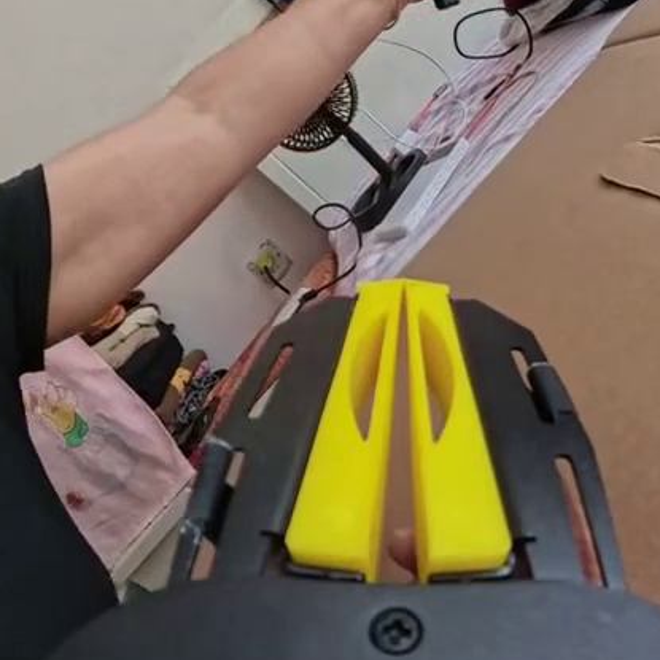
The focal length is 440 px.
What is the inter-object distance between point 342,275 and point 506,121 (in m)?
0.367

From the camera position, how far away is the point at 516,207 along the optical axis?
0.341 metres

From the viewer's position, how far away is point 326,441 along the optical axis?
7.7cm

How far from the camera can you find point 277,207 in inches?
49.61

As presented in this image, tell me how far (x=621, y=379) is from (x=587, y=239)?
113mm

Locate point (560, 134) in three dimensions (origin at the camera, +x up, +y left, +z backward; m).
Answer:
(0.183, -0.215, -0.355)

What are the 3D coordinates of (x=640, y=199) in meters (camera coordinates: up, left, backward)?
(0.072, -0.175, -0.205)

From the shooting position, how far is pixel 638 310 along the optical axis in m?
0.166

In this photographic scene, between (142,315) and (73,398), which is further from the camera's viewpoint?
(142,315)

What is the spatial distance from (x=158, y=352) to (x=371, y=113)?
2.762 feet

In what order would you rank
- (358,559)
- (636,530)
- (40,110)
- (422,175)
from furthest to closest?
(40,110), (422,175), (636,530), (358,559)

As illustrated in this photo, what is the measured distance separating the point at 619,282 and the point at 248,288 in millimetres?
1250

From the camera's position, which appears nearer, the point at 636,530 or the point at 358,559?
the point at 358,559

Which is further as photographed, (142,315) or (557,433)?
(142,315)

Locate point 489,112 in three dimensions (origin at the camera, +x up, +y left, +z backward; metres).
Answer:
(0.360, -0.258, -0.646)

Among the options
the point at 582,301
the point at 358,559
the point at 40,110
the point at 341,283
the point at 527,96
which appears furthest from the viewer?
the point at 40,110

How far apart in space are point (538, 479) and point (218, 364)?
147.3 cm

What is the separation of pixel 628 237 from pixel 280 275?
1176 mm

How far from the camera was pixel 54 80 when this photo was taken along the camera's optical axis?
1139mm

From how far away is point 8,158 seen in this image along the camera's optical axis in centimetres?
124.5

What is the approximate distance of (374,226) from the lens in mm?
738

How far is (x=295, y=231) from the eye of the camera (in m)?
1.285

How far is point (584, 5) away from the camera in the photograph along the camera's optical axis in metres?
0.517
